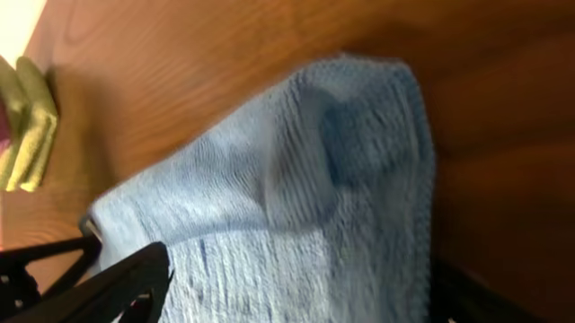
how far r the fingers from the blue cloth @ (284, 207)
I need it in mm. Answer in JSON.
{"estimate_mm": 21}
